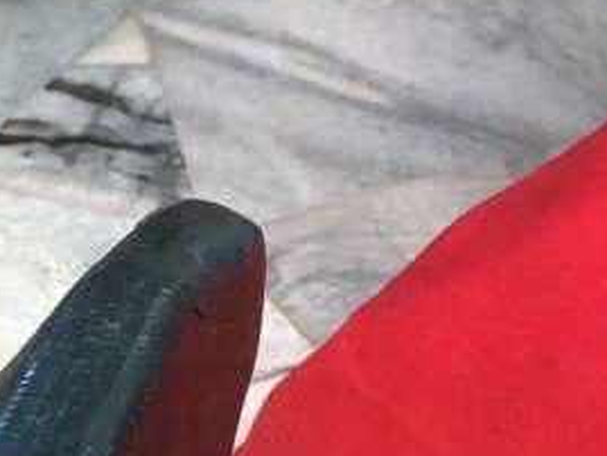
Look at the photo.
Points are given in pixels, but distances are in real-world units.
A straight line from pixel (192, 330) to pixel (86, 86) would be 80 centimetres long.
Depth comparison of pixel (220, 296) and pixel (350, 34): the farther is pixel (350, 34).
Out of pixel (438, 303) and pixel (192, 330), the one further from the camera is pixel (438, 303).
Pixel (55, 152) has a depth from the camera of 81 centimetres.
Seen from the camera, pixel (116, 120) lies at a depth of 83 centimetres.
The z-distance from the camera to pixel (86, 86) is 85 centimetres.
